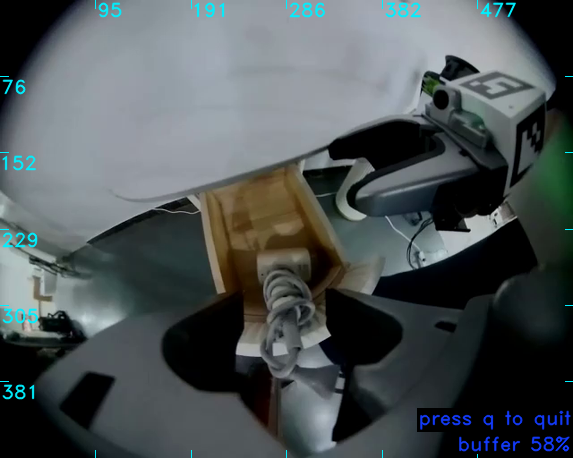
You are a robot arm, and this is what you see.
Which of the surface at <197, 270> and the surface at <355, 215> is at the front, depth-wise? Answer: the surface at <197, 270>
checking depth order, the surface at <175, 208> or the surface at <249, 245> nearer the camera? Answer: the surface at <249, 245>
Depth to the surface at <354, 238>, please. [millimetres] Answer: approximately 1036 millimeters
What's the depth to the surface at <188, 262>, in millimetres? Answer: approximately 835 millimeters
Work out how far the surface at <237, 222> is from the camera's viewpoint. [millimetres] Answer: approximately 320 millimeters
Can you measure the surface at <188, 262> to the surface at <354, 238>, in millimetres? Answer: approximately 1298 millimeters
